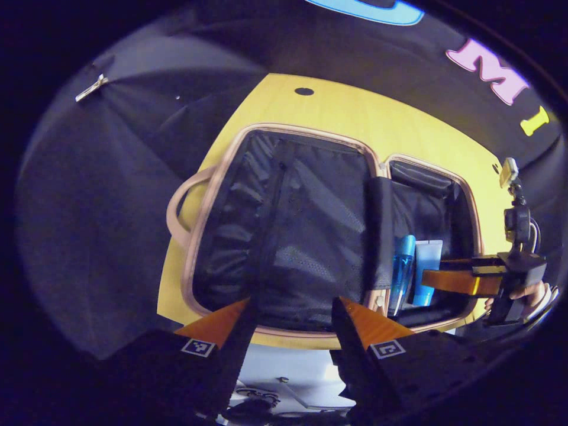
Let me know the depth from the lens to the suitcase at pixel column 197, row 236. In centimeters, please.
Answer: 21.2
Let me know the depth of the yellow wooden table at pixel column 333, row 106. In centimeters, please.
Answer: 41.6
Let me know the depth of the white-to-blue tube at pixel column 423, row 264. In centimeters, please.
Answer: 24.2
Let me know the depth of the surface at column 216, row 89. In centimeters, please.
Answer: 44.8
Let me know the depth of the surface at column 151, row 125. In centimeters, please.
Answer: 36.9
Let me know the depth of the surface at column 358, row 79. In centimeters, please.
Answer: 41.1
